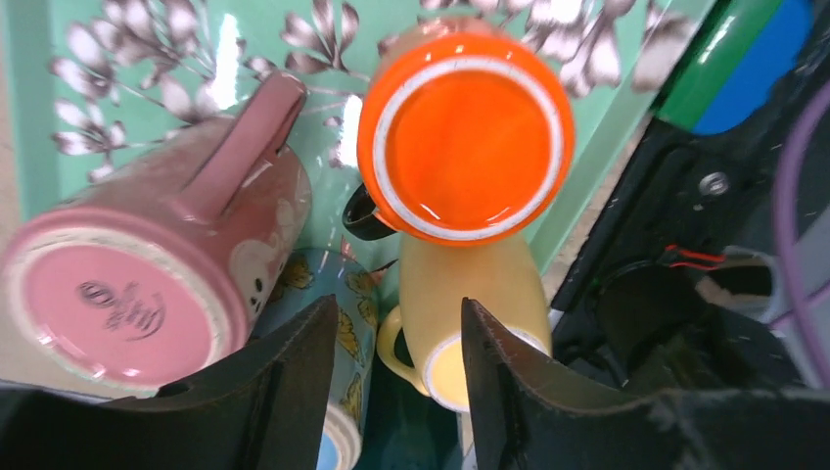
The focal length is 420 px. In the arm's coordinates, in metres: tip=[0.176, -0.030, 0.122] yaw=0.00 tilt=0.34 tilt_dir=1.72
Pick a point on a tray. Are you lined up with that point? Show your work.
Tray: pixel (130, 66)
Where the gripper would land: (416, 183)
Gap right in the image ~ -0.150 m
Gap up in the image ~ 0.064 m
Image right, in the arm's axes = (cos(yaw), sin(yaw)) = (cos(0.00), sin(0.00)) = (1.000, 0.000)
Image up, in the arm's axes = (-sin(yaw), cos(yaw)) = (0.000, 1.000)
Move = gap right * image right + gap up * image up = -0.150 * (1.000, 0.000) + 0.064 * (0.000, 1.000) = (-0.150, 0.064) m
New position = tip + move = (0.176, -0.030) + (-0.150, 0.064) = (0.026, 0.034) m
Length of the move = sqrt((-0.150)**2 + 0.064**2) = 0.163 m
Lined up (within 0.02 m)? 0.163 >= 0.02, so no
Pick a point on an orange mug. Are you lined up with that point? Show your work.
Orange mug: pixel (465, 131)
Where the gripper would land: (416, 183)
Gap right in the image ~ 0.021 m
Gap up in the image ~ 0.054 m
Image right, in the arm's axes = (cos(yaw), sin(yaw)) = (cos(0.00), sin(0.00)) = (1.000, 0.000)
Image up, in the arm's axes = (-sin(yaw), cos(yaw)) = (0.000, 1.000)
Move = gap right * image right + gap up * image up = 0.021 * (1.000, 0.000) + 0.054 * (0.000, 1.000) = (0.021, 0.054) m
New position = tip + move = (0.176, -0.030) + (0.021, 0.054) = (0.197, 0.024) m
Length of the move = sqrt(0.021**2 + 0.054**2) = 0.058 m
Lined up (within 0.02 m)? 0.058 >= 0.02, so no
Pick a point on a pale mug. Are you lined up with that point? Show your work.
Pale mug: pixel (488, 273)
Where the gripper would land: (416, 183)
Gap right in the image ~ 0.037 m
Gap up in the image ~ -0.013 m
Image right, in the arm's axes = (cos(yaw), sin(yaw)) = (cos(0.00), sin(0.00)) = (1.000, 0.000)
Image up, in the arm's axes = (-sin(yaw), cos(yaw)) = (0.000, 1.000)
Move = gap right * image right + gap up * image up = 0.037 * (1.000, 0.000) + (-0.013) * (0.000, 1.000) = (0.037, -0.013) m
New position = tip + move = (0.176, -0.030) + (0.037, -0.013) = (0.213, -0.043) m
Length of the move = sqrt(0.037**2 + (-0.013)**2) = 0.039 m
Lined up (within 0.02 m)? 0.039 >= 0.02, so no
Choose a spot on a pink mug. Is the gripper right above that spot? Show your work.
Pink mug: pixel (142, 268)
Where the gripper would land: (416, 183)
Gap right in the image ~ -0.086 m
Gap up in the image ~ 0.014 m (as if seen from straight overhead; perspective puts the point's pixel below the landing spot)
Image right, in the arm's axes = (cos(yaw), sin(yaw)) = (cos(0.00), sin(0.00)) = (1.000, 0.000)
Image up, in the arm's axes = (-sin(yaw), cos(yaw)) = (0.000, 1.000)
Move = gap right * image right + gap up * image up = -0.086 * (1.000, 0.000) + 0.014 * (0.000, 1.000) = (-0.086, 0.014) m
New position = tip + move = (0.176, -0.030) + (-0.086, 0.014) = (0.090, -0.016) m
Length of the move = sqrt((-0.086)**2 + 0.014**2) = 0.087 m
Lined up (within 0.02 m)? 0.087 >= 0.02, so no
